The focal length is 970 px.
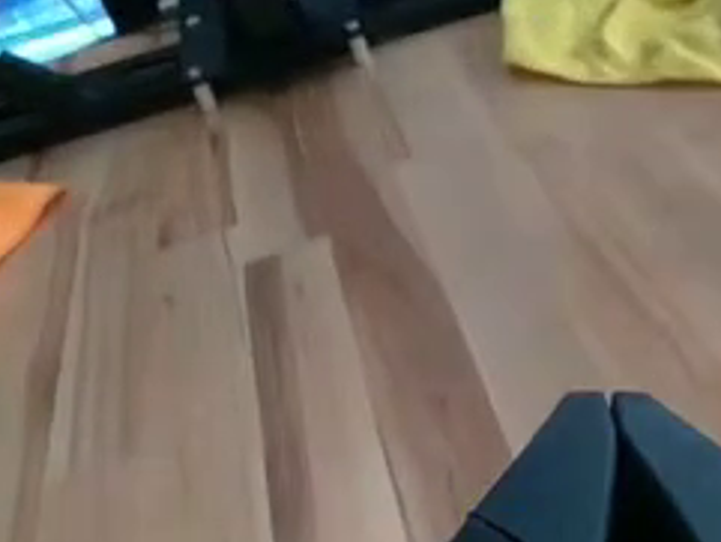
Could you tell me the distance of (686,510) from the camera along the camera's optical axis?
0.073m

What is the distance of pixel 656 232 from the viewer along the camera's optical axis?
42.4 centimetres

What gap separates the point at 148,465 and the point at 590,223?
0.218 meters

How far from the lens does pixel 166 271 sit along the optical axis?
519 mm

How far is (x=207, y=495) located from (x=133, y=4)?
33.89 inches

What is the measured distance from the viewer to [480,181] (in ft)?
1.653

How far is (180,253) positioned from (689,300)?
270 mm

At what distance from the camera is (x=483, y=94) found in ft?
1.920

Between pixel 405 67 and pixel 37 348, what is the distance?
11.60 inches

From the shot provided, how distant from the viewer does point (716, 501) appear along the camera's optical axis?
0.074m

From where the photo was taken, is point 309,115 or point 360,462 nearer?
point 360,462

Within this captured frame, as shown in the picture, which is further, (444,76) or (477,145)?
(444,76)

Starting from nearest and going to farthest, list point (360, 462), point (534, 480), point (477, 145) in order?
point (534, 480) → point (360, 462) → point (477, 145)

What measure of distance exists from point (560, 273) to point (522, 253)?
0.027 meters

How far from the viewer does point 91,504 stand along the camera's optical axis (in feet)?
1.285

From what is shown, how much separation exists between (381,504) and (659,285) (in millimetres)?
148

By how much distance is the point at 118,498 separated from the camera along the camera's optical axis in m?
0.390

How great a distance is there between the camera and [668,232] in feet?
1.382

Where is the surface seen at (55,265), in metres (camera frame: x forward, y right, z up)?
(0.558, -0.160, 0.003)

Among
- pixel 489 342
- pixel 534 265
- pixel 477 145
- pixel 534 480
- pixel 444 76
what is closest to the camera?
pixel 534 480

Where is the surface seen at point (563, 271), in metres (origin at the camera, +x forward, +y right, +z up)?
(0.422, 0.090, 0.000)

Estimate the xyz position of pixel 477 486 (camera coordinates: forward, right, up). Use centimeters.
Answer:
(33.8, 4.2, -7.5)

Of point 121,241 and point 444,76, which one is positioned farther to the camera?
point 444,76
